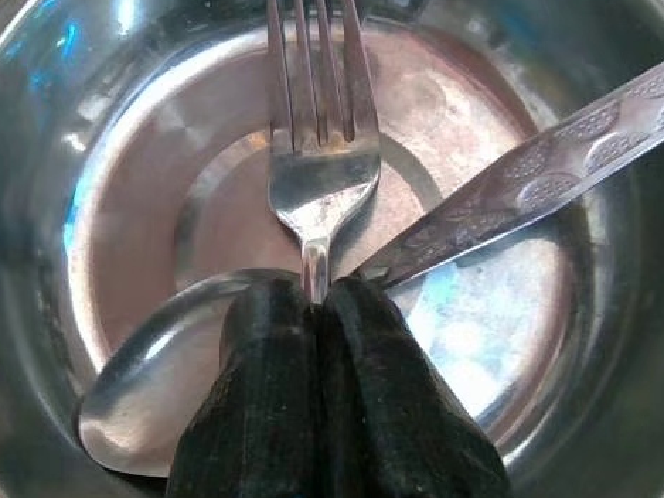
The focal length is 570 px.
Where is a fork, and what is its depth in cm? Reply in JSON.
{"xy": [317, 140], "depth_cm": 13.5}
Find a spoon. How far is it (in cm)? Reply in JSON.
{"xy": [145, 402], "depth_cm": 12.2}
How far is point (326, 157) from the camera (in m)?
0.133
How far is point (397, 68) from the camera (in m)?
0.140
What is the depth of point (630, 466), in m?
0.095
